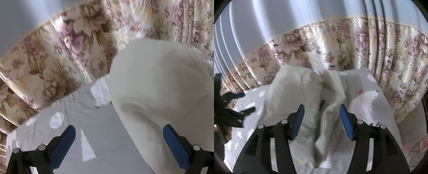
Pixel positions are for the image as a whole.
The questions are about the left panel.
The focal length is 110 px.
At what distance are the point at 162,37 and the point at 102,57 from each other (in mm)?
335

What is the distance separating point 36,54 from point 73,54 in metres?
0.145

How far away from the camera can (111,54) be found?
18.27 inches

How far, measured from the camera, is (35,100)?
0.322 m

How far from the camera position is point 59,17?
231 millimetres

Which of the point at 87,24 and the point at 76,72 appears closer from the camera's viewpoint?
the point at 87,24

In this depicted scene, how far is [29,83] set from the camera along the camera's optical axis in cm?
29.6

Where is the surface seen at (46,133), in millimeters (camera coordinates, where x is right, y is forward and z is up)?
(-200, 280, -142)

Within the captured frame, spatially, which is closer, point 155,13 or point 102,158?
point 102,158

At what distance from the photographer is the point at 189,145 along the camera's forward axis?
0.056 metres

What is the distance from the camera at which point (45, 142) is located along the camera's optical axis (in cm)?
26.0

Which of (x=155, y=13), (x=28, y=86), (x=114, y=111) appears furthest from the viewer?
(x=155, y=13)

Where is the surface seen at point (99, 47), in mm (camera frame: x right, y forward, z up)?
(-30, 383, 148)

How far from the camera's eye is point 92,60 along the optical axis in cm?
37.0

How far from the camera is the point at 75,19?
25.5 centimetres

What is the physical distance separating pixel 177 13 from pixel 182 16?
32 mm

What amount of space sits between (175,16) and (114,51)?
0.318m

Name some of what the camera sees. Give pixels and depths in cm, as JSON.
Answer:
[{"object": "grey bedsheet", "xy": [101, 136], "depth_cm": 22.9}]
